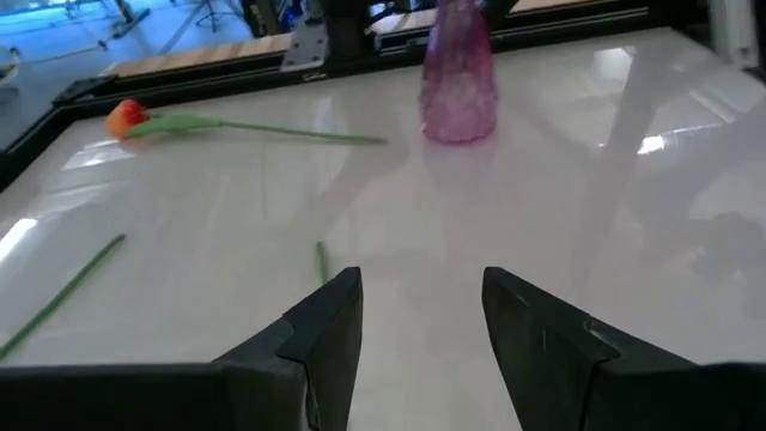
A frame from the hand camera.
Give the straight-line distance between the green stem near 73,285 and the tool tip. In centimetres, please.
That's about 29.3 cm.
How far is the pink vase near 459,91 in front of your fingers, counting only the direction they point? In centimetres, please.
About 22.6 cm.
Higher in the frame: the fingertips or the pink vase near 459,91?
The pink vase near 459,91 is higher in the frame.
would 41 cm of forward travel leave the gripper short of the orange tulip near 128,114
no
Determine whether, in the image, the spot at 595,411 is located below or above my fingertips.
The spot at 595,411 appears below the fingertips in the image.
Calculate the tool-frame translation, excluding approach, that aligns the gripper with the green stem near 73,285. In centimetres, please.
To line the gripper up with the green stem near 73,285 in its own frame, it should move 23.8 cm left and 8.5 cm down.
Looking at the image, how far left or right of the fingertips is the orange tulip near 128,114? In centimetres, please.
Roughly 28.6 cm left for the orange tulip near 128,114.
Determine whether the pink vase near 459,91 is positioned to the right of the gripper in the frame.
yes
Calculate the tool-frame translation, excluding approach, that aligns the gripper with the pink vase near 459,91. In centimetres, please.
In the tool frame, pointing the fingers straight at the pink vase near 459,91 calls for a shift of 4.6 cm right and 4.6 cm up.
